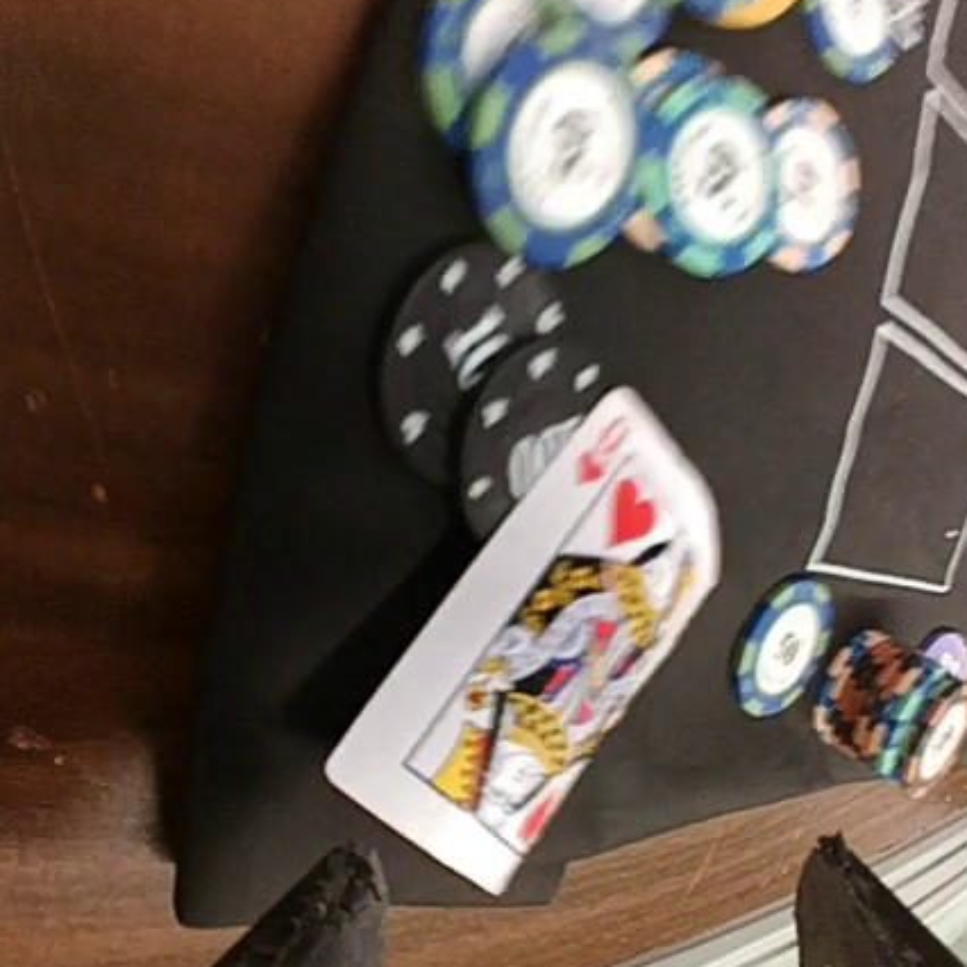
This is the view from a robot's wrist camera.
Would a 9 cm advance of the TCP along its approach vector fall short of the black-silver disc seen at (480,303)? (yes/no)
No.
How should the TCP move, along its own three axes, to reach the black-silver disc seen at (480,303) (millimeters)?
18 mm left, 66 mm up and 52 mm forward.
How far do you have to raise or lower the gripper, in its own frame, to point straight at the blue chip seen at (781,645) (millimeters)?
32 mm down.
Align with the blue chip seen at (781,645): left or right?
Right.
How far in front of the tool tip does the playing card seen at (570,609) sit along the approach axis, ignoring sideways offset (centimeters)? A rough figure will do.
5 cm.
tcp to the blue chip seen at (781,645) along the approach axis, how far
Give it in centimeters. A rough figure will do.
10 cm.
